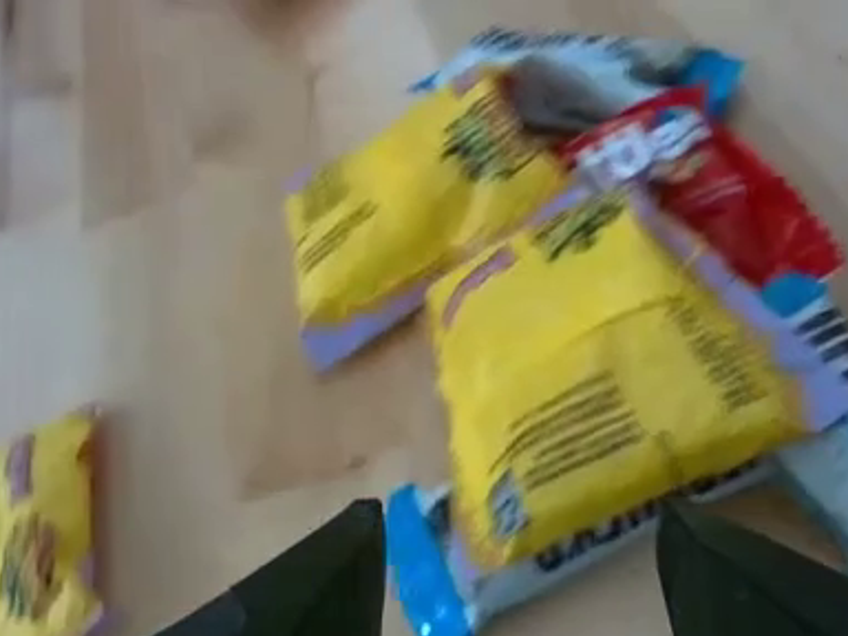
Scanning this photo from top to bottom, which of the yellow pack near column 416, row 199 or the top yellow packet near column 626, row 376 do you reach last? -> The top yellow packet
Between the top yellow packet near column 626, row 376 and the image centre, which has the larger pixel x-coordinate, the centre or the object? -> The object
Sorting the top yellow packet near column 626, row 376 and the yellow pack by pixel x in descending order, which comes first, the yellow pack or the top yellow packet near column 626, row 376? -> The top yellow packet
